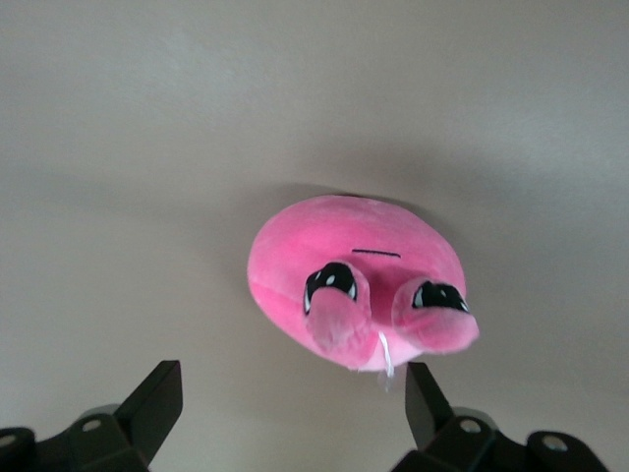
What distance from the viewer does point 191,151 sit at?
0.376 meters

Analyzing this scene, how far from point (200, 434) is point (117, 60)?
0.436m

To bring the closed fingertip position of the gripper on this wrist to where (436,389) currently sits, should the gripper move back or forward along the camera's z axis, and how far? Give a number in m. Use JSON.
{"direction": "back", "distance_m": 0.037}

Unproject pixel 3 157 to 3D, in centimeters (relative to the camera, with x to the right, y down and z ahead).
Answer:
(-31.6, -8.3, 38.0)

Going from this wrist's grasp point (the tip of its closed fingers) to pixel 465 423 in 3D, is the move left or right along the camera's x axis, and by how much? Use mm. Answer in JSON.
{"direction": "right", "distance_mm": 51}

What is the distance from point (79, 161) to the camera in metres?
0.380

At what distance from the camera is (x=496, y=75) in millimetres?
349

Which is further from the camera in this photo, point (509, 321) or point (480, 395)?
point (480, 395)

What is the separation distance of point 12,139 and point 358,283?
0.378m

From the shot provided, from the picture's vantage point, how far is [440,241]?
0.310 meters

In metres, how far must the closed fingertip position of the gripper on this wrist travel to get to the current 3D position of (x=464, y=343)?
0.112

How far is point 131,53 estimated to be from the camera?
0.349m

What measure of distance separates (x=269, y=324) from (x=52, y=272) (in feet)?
0.808

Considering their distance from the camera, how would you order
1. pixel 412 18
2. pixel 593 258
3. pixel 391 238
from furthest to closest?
pixel 593 258
pixel 412 18
pixel 391 238

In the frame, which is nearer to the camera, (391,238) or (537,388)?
(391,238)

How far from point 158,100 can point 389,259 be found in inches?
10.48

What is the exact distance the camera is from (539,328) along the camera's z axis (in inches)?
16.87

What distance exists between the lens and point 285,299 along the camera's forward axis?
0.967 feet

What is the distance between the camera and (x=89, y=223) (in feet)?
1.311

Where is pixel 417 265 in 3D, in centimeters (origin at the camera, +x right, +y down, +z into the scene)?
(7.1, 1.8, 27.1)

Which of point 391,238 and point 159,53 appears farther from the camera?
point 159,53

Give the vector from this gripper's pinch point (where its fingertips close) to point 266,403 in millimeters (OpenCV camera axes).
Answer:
(-52, 138, 301)

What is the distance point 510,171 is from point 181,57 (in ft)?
1.096

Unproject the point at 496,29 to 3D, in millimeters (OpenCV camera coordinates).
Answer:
(160, -189, 338)

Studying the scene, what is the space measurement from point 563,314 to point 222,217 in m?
0.389

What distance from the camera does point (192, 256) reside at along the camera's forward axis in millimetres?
409

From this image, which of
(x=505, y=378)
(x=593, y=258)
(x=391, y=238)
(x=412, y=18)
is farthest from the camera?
(x=505, y=378)
